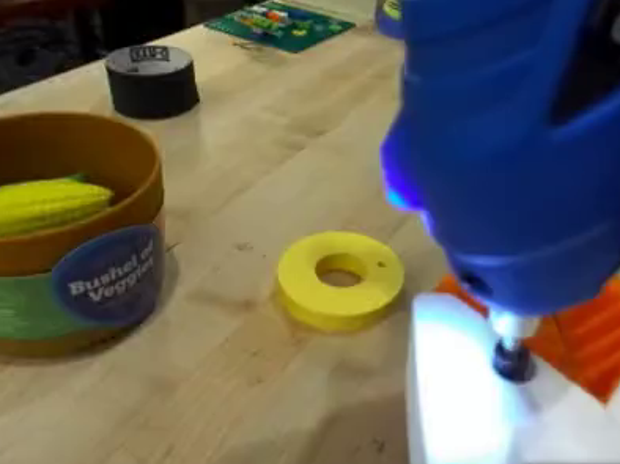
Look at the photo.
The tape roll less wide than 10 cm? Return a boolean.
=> true
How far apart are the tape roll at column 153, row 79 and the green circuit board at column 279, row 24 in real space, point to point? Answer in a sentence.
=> It's about 34 cm.
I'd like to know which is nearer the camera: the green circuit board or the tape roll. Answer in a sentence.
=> The closer one is the tape roll.
